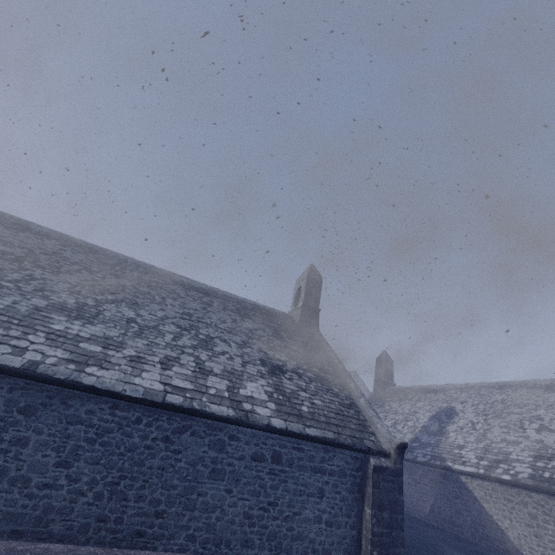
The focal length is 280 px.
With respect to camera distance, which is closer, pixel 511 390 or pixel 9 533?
pixel 9 533

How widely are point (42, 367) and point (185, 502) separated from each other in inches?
183

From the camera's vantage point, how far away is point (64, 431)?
245 inches

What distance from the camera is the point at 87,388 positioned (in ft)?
21.5

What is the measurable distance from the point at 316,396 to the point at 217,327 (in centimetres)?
484

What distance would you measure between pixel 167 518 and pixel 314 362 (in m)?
7.79

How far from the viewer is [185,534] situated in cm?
642

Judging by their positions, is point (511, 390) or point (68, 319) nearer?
point (68, 319)

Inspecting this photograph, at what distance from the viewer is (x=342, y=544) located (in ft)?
25.3

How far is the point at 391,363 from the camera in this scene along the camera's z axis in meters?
31.3

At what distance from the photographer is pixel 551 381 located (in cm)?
1783

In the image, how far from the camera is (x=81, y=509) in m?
5.88

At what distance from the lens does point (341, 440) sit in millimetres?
8625

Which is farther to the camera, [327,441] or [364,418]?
[364,418]

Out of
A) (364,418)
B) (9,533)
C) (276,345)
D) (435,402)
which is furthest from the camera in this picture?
(435,402)

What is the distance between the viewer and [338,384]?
11820 mm

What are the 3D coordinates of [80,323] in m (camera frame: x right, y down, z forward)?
(-5.92, 1.39, 8.32)

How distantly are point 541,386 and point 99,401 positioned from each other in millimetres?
24695

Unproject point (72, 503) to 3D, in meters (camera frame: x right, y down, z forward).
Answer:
(-4.33, 4.77, 5.86)

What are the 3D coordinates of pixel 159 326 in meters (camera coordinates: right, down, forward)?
(-4.25, 1.76, 9.95)

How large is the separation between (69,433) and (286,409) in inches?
223

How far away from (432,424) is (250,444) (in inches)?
706

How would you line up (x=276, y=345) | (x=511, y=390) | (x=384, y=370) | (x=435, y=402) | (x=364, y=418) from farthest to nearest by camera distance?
(x=384, y=370)
(x=435, y=402)
(x=511, y=390)
(x=276, y=345)
(x=364, y=418)
